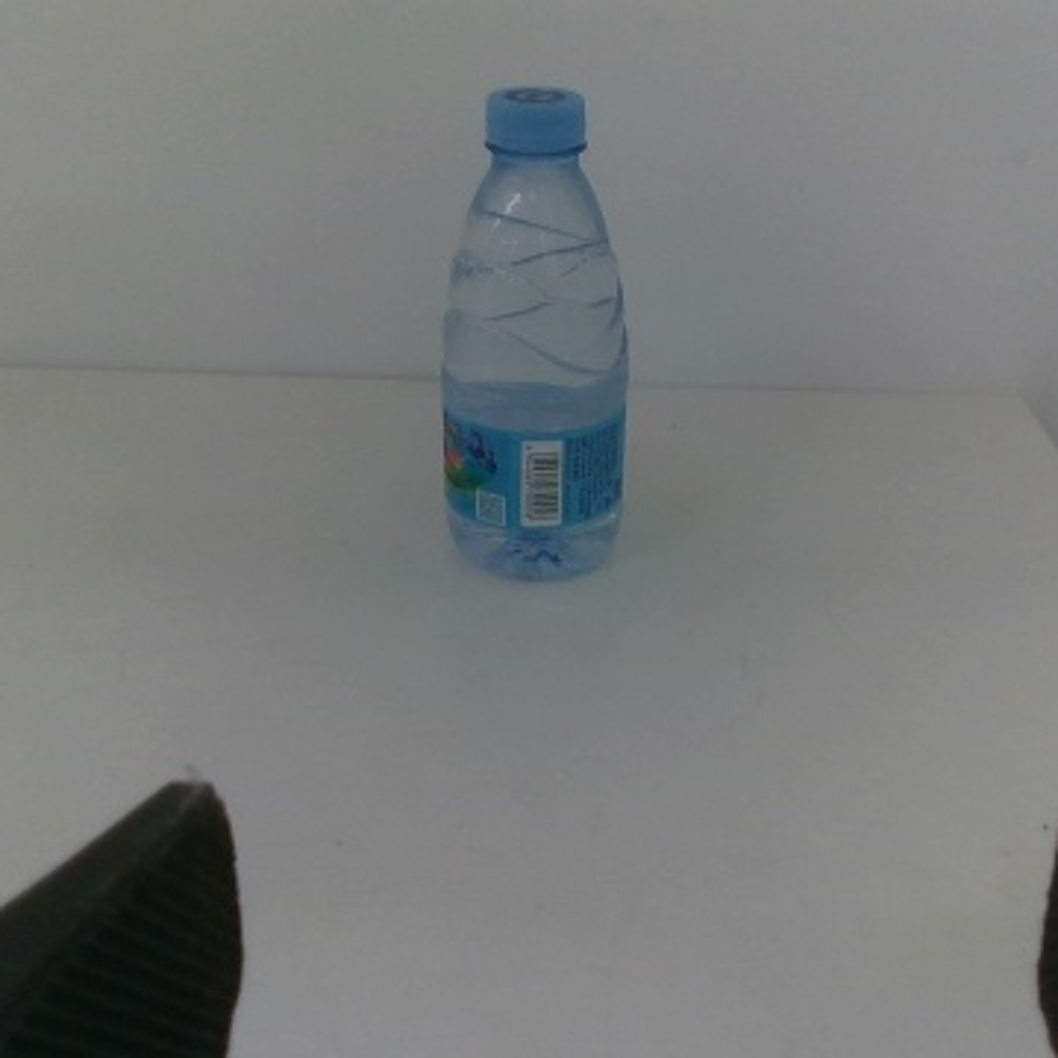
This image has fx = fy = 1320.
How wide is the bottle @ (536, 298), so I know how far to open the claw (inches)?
2.4 inches
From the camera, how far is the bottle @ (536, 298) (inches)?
17.2 inches
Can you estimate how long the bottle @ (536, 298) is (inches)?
6.5 inches
